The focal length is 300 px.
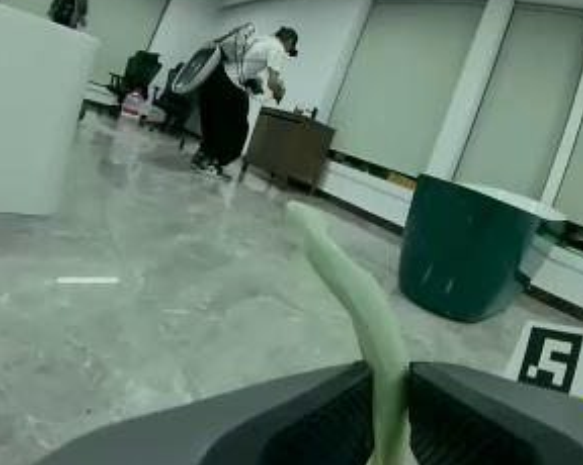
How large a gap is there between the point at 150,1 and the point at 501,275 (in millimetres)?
6412

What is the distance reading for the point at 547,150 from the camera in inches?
68.24

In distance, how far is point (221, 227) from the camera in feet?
4.482

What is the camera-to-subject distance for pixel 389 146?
2779 mm

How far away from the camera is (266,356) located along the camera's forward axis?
65.6 cm

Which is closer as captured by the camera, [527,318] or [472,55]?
[527,318]

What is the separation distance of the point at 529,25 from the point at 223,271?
9.941ft

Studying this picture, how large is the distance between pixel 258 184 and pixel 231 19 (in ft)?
13.595

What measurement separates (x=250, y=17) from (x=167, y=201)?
181.12 inches

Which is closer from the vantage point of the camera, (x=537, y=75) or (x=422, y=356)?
(x=422, y=356)

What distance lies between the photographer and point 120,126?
354.2cm

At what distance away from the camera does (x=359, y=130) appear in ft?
9.969

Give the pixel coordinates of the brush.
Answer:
[369, 316]

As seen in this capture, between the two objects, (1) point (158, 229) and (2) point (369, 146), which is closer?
(1) point (158, 229)

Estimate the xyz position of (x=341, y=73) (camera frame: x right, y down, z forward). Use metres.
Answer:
(0.486, -1.812, 3.208)

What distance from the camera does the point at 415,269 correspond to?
43.45 inches

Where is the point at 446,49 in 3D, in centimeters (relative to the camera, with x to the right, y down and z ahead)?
(137.6, -178.1, 235.6)

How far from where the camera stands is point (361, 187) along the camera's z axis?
2.858 m
